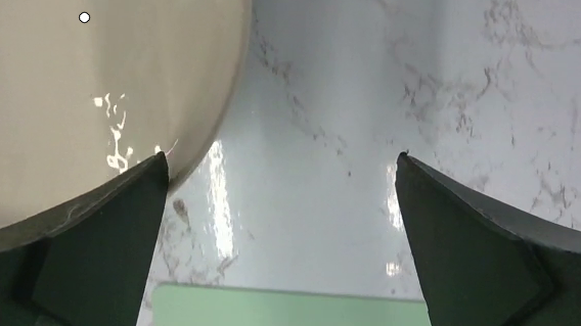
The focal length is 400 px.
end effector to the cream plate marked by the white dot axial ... 6cm
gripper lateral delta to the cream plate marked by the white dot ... Left 9cm
